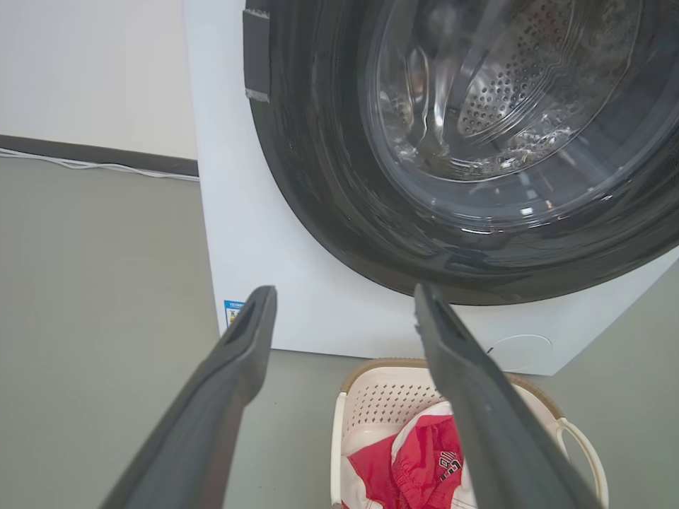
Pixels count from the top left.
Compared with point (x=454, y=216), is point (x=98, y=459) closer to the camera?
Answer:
No.
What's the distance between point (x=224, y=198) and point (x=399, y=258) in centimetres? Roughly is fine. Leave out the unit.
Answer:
22
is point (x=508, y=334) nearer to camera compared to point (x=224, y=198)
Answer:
No.
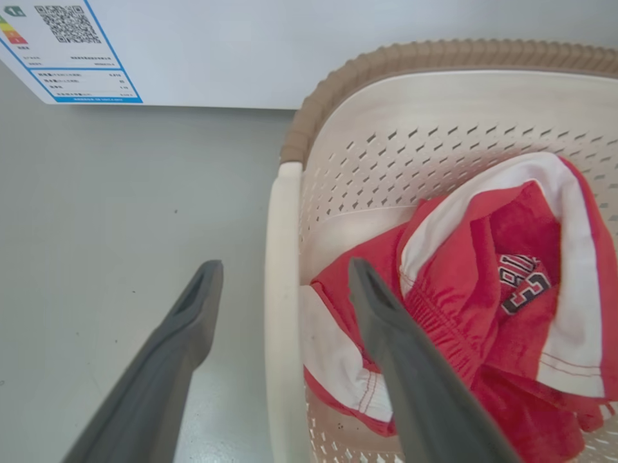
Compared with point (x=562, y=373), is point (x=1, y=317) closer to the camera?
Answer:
No.
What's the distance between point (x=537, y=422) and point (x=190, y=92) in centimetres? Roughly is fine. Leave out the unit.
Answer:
33
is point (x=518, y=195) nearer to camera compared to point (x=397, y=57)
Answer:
No.
